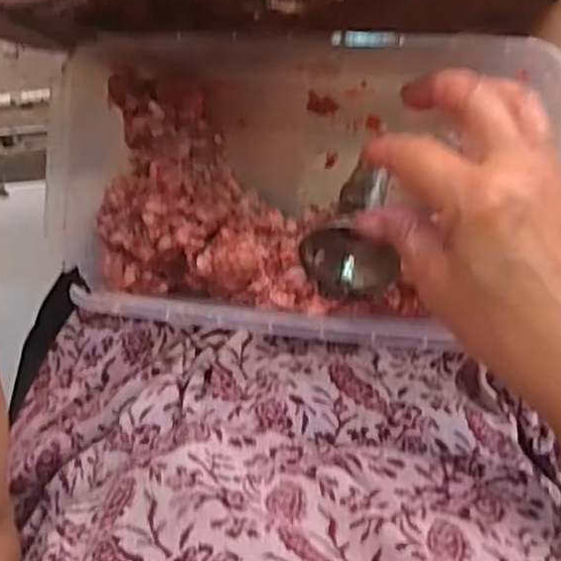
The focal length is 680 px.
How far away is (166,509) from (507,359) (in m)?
0.151

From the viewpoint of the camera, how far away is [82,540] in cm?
28.6

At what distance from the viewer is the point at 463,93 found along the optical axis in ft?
0.996

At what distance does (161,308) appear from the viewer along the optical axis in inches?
14.02

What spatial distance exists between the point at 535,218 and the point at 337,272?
135 millimetres

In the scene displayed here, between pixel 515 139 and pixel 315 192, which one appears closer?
pixel 515 139

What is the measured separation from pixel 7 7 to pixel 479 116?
210 millimetres

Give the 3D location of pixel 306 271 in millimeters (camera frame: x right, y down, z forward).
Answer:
(14, -5, 378)

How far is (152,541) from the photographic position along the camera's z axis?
0.263m

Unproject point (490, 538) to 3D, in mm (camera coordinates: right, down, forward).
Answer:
(90, 110, 289)

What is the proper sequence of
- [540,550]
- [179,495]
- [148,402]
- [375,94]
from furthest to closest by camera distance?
[375,94] → [148,402] → [540,550] → [179,495]

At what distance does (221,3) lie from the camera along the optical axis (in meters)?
0.300

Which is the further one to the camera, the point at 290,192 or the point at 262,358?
the point at 290,192

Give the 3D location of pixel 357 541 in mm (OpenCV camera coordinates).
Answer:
(32, 107, 278)

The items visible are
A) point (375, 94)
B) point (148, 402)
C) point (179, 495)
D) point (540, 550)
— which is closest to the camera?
point (179, 495)

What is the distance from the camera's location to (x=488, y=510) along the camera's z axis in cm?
31.4

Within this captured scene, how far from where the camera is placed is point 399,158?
304 millimetres

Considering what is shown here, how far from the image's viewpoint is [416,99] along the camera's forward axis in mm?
332

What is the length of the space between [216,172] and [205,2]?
11.7 cm

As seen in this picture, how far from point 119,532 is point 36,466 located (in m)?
0.156

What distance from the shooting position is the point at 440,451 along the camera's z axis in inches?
13.92

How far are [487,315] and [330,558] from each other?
0.115 meters

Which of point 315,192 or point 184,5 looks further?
point 315,192
